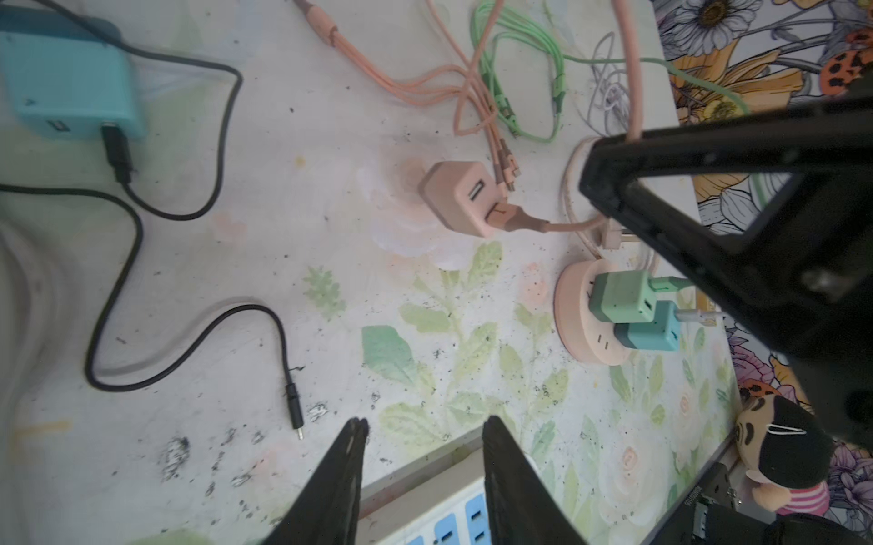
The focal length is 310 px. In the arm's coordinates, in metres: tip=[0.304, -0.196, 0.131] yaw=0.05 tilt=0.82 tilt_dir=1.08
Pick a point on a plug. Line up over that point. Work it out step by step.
Plug: at (459, 190)
Going straight down, the gripper lands at: (331, 384)
Offset right in the image ≈ 0.044 m
Offset up in the image ≈ 0.102 m
Image right, in the arm's axes = (cos(yaw), sin(yaw)) = (cos(0.05), sin(0.05)) = (0.999, 0.050)
Image up, in the arm's axes = (-sin(yaw), cos(yaw)) = (-0.050, 0.999)
Move = offset right × image right + offset up × image up = 0.044 × (0.999, 0.050) + 0.102 × (-0.050, 0.999) = (0.039, 0.104) m
Goal = tip + move = (0.304, -0.196) + (0.039, 0.104) = (0.343, -0.092) m
Distance to move = √(0.039² + 0.104²) = 0.111 m
Already lined up (within 0.02 m)? 0.111 ≥ 0.02, so no
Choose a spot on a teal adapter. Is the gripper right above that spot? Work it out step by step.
Teal adapter: at (65, 74)
Going straight down, the gripper lands at: (331, 384)
Offset right in the image ≈ -0.130 m
Offset up in the image ≈ 0.134 m
Image right, in the arm's axes = (cos(yaw), sin(yaw)) = (cos(0.05), sin(0.05)) = (0.999, 0.050)
Image up, in the arm's axes = (-sin(yaw), cos(yaw)) = (-0.050, 0.999)
Move = offset right × image right + offset up × image up = -0.130 × (0.999, 0.050) + 0.134 × (-0.050, 0.999) = (-0.137, 0.127) m
Goal = tip + move = (0.304, -0.196) + (-0.137, 0.127) = (0.167, -0.069) m
Distance to move = √((-0.137)² + 0.127²) = 0.187 m
Lined up (within 0.02 m)? 0.187 ≥ 0.02, so no
